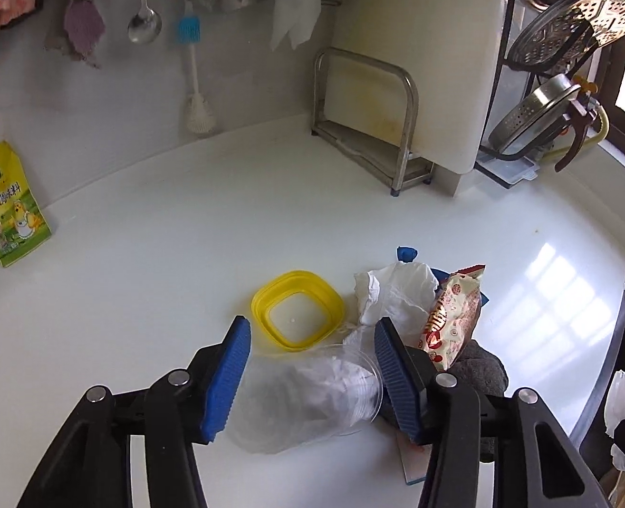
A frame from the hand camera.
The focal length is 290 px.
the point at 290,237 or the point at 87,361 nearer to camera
The point at 87,361.
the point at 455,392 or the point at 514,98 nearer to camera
The point at 455,392.
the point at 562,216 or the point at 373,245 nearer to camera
The point at 373,245.
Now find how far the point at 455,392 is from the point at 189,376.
About 7.6 centimeters.
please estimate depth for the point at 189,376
About 7.5 centimeters.
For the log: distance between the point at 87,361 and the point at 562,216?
About 71.2 centimeters.
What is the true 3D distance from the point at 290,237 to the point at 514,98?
About 35.3 centimeters.
